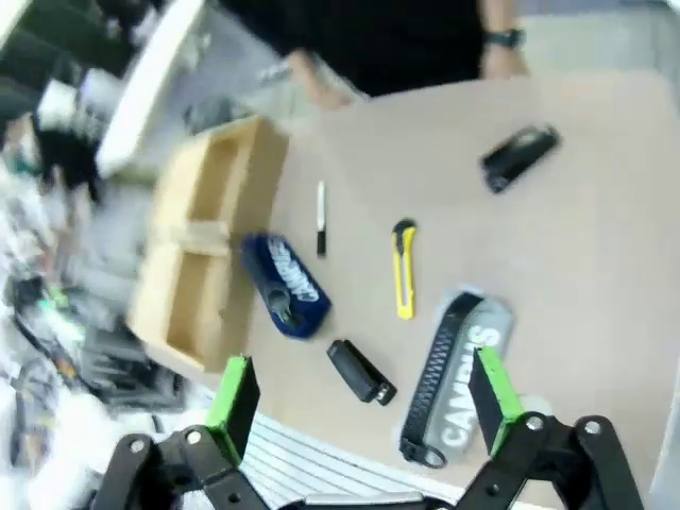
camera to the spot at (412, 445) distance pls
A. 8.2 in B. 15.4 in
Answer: B
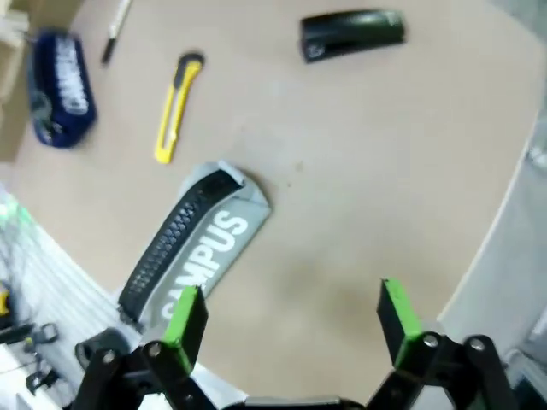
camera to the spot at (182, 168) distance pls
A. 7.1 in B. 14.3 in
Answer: B
